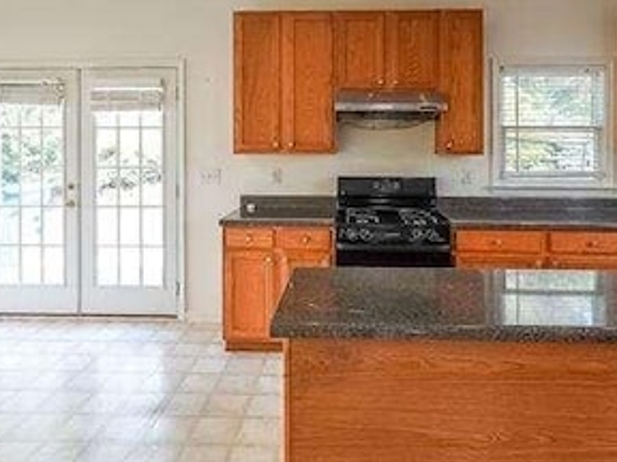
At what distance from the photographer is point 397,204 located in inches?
180

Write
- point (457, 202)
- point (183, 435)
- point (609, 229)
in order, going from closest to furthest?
point (183, 435), point (609, 229), point (457, 202)

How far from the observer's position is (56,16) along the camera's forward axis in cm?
471

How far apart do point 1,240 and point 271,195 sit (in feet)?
7.29

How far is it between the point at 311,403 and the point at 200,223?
10.8 feet

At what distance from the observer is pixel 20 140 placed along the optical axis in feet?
16.1

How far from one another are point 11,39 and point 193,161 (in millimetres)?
1766

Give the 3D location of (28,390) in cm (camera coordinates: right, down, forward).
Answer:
(-159, 88, 368)

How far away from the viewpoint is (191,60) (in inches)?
184

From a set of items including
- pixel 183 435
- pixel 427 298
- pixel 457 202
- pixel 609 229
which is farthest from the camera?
pixel 457 202

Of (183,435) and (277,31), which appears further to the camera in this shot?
(277,31)

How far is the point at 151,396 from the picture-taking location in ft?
11.8

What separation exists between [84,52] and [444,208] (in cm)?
305

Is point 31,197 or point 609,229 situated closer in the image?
point 609,229

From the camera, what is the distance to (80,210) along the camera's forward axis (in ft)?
16.2

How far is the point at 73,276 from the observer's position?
5.03 m

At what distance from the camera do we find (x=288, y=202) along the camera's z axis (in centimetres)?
471

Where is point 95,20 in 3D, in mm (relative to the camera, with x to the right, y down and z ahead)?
(-1680, -1672, 4685)

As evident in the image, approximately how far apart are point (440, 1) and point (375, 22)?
0.63 meters

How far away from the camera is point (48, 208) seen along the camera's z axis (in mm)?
4973

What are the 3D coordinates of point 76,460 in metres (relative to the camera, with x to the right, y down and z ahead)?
(-1.04, 1.00, 2.93)

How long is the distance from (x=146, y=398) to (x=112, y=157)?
2120 mm
